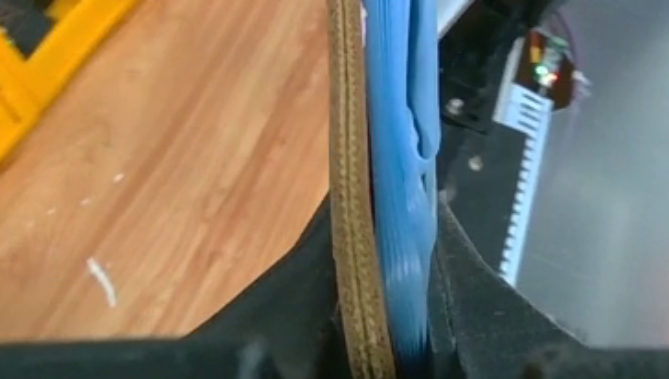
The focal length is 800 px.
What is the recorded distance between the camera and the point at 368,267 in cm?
9.2

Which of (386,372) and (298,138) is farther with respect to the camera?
(298,138)

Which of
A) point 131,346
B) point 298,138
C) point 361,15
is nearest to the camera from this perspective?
point 131,346

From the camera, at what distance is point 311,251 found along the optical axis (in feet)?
0.36

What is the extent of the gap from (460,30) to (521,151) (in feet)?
0.36

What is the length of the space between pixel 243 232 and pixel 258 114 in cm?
9.5

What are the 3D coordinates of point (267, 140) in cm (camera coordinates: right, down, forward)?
(-4.7, -3.6, 57.8)

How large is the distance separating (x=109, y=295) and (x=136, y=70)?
0.17 metres

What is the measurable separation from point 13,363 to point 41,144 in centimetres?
52.4

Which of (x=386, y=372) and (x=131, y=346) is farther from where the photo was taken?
(x=386, y=372)

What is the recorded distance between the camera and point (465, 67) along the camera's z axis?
2.089ft

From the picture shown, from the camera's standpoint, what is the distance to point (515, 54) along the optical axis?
2.264 ft

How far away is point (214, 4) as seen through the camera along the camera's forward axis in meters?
0.62

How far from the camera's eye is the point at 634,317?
1.958ft

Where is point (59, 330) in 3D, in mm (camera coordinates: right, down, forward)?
(-156, 79, 479)

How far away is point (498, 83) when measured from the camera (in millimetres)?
665

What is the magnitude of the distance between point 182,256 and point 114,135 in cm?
9.7

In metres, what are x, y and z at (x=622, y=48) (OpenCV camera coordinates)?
(0.280, -0.136, 0.742)

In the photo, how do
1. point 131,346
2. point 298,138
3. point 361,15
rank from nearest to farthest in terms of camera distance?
point 131,346 → point 361,15 → point 298,138

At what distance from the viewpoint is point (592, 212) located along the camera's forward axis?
634 mm

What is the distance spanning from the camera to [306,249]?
0.11 m

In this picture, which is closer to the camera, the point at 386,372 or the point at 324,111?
the point at 386,372

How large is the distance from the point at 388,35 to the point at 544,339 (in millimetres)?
37
